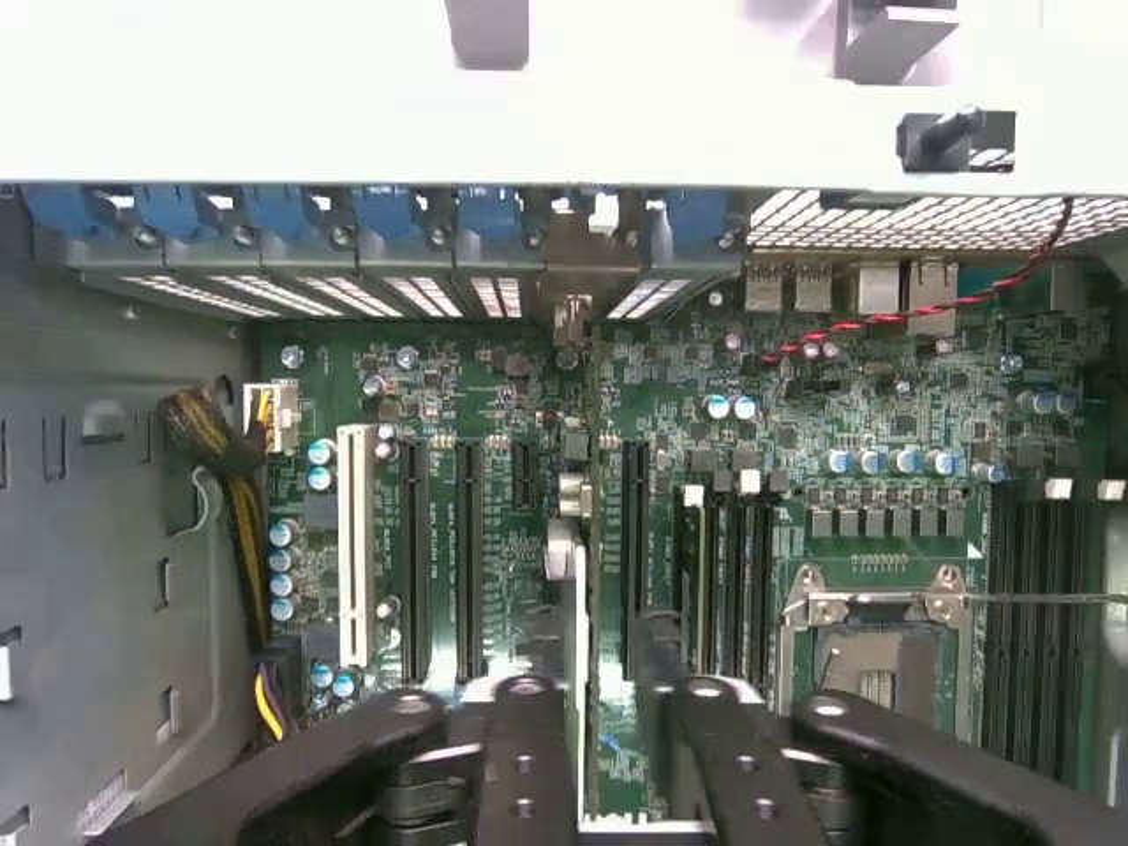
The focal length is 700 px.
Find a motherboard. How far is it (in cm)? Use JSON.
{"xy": [762, 474], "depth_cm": 26.3}
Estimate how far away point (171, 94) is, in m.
0.103
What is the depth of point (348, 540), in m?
0.246
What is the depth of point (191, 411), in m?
0.187
